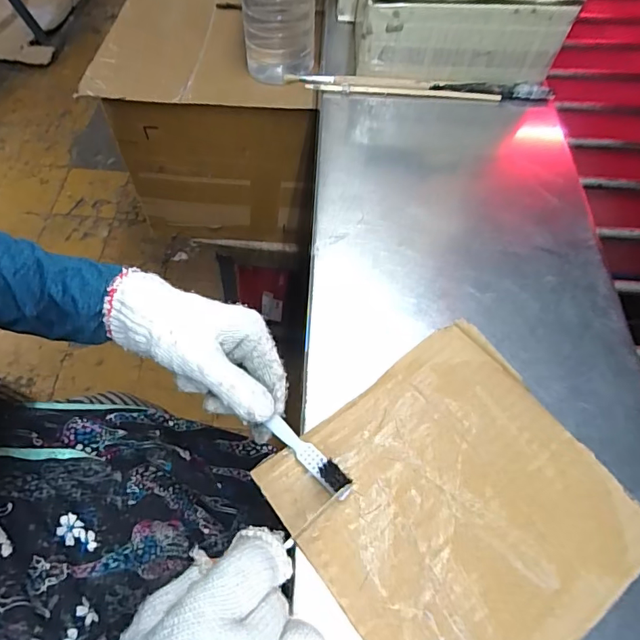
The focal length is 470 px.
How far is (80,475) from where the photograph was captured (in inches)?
12.43

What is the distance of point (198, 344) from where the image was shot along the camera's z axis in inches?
11.81

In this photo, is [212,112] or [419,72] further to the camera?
[212,112]

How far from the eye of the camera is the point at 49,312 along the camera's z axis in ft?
1.040

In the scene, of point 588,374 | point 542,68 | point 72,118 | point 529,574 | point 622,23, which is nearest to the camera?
point 529,574

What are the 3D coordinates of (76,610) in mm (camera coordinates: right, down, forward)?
(-137, 163, 252)

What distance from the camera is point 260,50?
1.985 ft

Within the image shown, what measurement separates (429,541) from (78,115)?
80.83 inches

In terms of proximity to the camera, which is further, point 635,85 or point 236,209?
point 236,209

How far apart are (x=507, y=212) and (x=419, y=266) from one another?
4.30 inches

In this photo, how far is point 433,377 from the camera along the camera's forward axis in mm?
326

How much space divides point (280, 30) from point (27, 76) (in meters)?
1.810

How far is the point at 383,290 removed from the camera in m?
0.374

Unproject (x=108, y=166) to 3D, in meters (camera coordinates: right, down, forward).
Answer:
(-0.721, -0.521, 1.511)

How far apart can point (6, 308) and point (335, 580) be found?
285mm

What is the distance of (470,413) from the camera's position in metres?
0.315

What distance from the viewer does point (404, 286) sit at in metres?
0.375

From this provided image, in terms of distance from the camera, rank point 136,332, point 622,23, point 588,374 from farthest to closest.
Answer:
point 622,23 → point 588,374 → point 136,332

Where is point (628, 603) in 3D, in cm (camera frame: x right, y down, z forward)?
(16.7, 15.5, 27.8)

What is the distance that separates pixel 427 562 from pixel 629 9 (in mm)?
827

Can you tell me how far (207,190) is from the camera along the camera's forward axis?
752mm

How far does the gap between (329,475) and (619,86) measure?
62.3cm

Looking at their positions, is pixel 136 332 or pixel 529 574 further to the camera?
pixel 136 332
